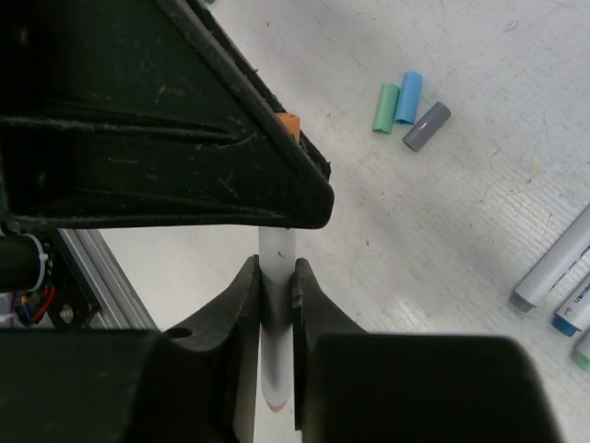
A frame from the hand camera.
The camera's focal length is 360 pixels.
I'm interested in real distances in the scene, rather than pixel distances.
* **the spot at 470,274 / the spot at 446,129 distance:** 0.089 m
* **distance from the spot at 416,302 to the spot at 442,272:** 0.025 m
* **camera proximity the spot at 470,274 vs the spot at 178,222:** the spot at 178,222
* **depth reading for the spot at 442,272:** 0.222 m
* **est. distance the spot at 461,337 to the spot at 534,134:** 0.212 m
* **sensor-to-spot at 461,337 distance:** 0.035 m
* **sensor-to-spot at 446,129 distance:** 0.221 m
